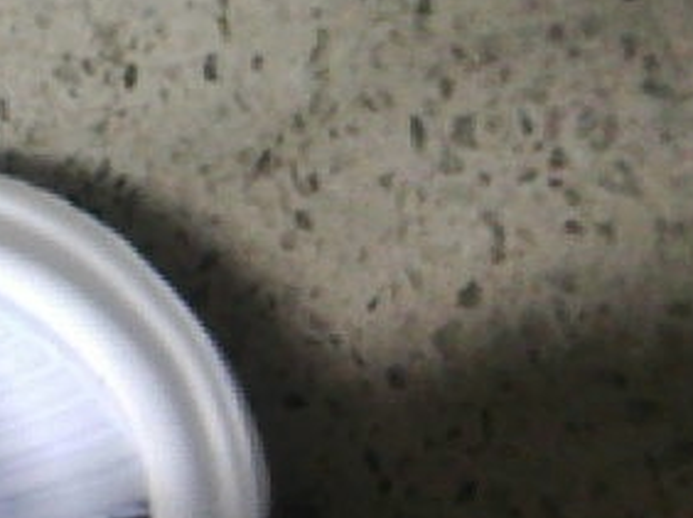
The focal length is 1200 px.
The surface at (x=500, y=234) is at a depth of 118 millimetres.
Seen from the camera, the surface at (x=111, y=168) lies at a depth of 136 millimetres.
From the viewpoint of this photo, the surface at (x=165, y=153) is 133 millimetres away.
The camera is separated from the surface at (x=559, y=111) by 116 millimetres.
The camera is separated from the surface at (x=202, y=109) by 131 millimetres.
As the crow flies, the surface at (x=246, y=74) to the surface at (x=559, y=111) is 34 millimetres.
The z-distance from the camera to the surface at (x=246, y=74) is 129 millimetres.
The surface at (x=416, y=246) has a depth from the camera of 122 millimetres.
